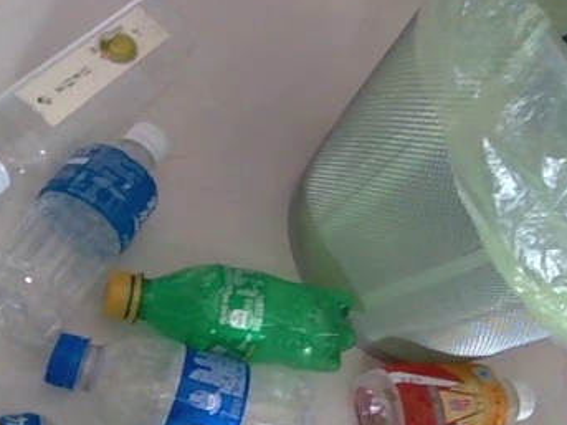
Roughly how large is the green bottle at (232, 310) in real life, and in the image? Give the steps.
Real span ~ 16.3 cm
Opposite edges: (109, 281), (354, 340)
Span in the image = sqrt((354 - 109)**2 + (340 - 281)**2) = 252 px
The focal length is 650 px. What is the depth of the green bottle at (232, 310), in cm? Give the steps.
Depth = focal length * real span / span in the image = 650 * 16.3 / 252 = 42.0 cm
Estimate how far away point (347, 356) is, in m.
0.477
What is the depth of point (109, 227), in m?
0.392
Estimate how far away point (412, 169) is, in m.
0.363
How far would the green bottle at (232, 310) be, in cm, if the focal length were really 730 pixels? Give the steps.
Depth = focal length * real span / span in the image = 730 * 16.3 / 252 = 47.2 cm
